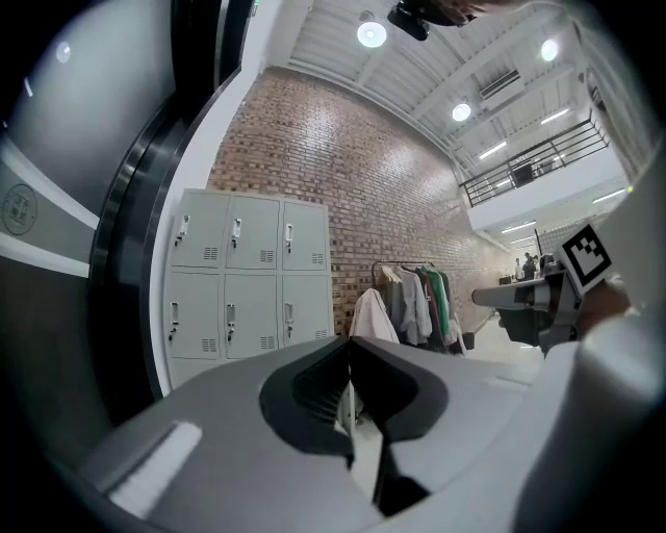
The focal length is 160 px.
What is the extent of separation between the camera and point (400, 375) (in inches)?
2.48

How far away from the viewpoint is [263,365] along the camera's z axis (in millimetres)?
68

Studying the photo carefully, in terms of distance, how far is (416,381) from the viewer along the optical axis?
0.176 ft

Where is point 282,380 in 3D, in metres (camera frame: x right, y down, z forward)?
(-0.023, 0.051, 0.059)

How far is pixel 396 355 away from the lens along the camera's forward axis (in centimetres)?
7.6

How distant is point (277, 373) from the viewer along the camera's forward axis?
2.47 inches

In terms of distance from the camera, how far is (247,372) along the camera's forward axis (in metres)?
0.061

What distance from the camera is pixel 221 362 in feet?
1.860

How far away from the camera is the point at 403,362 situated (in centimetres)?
6.9

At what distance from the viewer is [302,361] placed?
0.246ft

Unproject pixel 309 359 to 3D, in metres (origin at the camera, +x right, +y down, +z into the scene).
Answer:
(-0.014, 0.051, 0.078)
